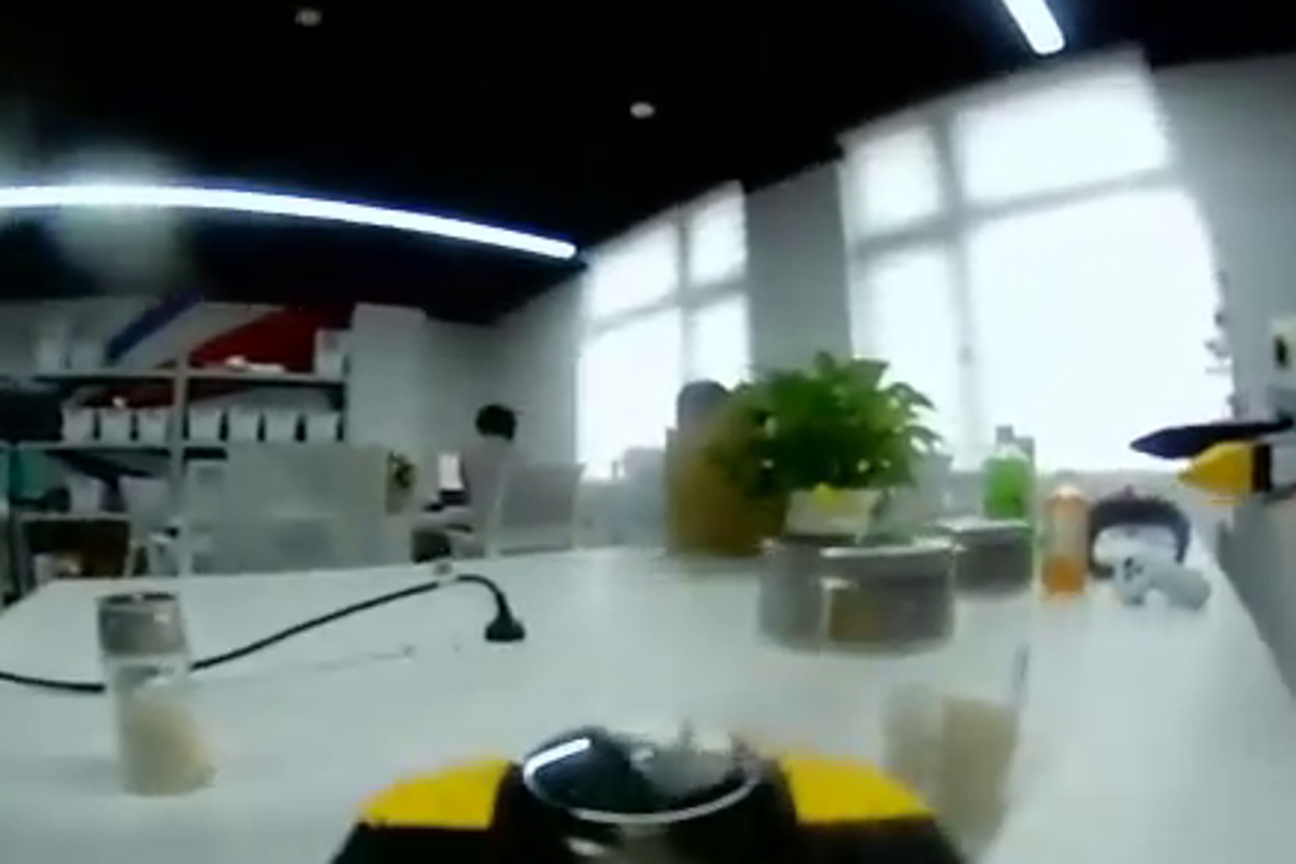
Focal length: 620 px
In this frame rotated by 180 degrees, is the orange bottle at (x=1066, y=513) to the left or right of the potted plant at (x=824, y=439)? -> Left
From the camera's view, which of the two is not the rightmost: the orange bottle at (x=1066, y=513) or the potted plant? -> The potted plant
